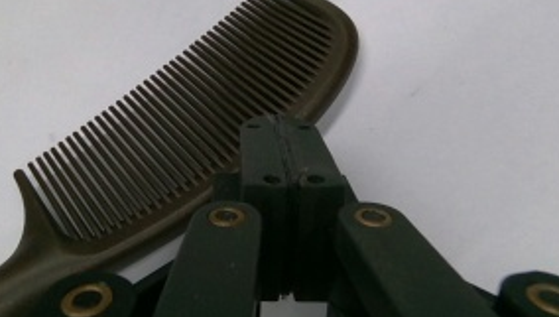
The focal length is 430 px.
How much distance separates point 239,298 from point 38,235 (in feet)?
0.246

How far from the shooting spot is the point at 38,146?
0.424 feet

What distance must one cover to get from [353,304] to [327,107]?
0.197 feet

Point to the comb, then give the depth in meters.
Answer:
[203, 126], 0.107 meters

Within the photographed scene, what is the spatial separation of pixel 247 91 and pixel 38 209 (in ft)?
0.211

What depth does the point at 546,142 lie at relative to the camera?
0.106 metres

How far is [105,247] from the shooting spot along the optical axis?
99 millimetres

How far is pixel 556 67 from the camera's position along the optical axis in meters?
0.114

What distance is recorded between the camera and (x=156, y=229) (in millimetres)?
99

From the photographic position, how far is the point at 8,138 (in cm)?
13.2

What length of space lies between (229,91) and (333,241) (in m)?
0.056

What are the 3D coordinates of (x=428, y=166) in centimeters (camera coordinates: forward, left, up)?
(10.7, -3.6, -0.2)

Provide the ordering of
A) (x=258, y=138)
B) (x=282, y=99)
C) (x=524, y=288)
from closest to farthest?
1. (x=524, y=288)
2. (x=258, y=138)
3. (x=282, y=99)

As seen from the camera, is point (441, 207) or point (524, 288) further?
point (441, 207)

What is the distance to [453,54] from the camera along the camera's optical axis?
0.120m

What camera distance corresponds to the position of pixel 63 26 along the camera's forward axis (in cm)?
15.3

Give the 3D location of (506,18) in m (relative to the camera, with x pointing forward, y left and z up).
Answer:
(0.123, -0.063, 0.039)
